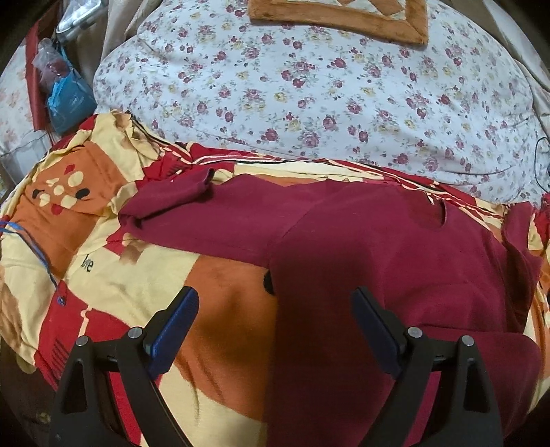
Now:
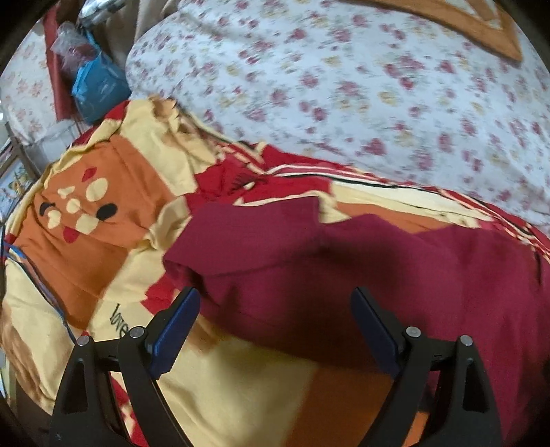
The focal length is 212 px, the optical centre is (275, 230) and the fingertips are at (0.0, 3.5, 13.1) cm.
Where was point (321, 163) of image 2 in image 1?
[232, 152]
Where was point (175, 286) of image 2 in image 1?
[126, 231]
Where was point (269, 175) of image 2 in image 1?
[194, 164]
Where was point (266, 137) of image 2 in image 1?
[193, 137]
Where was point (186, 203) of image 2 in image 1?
[136, 185]
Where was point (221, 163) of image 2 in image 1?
[162, 158]
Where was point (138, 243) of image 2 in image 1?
[103, 210]
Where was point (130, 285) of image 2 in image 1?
[96, 240]
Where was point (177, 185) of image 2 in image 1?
[130, 175]
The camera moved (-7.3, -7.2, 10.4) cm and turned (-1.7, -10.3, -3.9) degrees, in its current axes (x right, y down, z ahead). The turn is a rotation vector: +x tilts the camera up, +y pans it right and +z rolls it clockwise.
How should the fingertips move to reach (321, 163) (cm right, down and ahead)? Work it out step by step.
Match in image 1: (232, 152)
Lens distortion: too large to triangulate
Depth by eye ≈ 30.3 cm
Right of the camera ≈ 7.1 cm
Down from the camera ≈ -10.1 cm
Offset = (right, down, depth) - fingertips = (7.1, -10.1, 30.3) - (0.0, 3.5, 13.1) = (7.1, -13.6, 17.2) cm
Between the fingers? no
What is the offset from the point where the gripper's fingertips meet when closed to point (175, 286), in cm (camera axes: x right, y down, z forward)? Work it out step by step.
Match in image 1: (126, 231)
Lens distortion: too large to triangulate
Depth by eye ≈ 17.6 cm
Right of the camera ≈ -9.2 cm
Down from the camera ≈ 5.3 cm
Offset = (right, down, depth) - fingertips = (-9.2, 5.3, 17.6) - (0.0, 3.5, 13.1) = (-9.2, 1.8, 4.5) cm
Between the fingers? no
